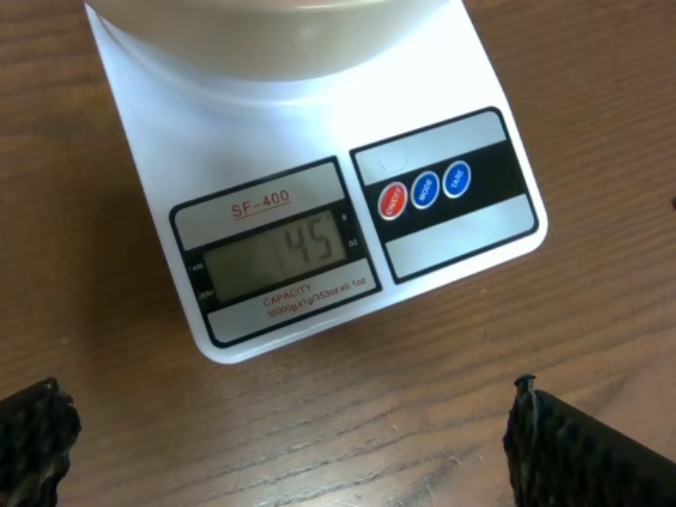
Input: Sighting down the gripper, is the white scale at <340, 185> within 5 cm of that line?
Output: Yes.
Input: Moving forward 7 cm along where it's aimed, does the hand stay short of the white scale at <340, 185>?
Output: Yes.
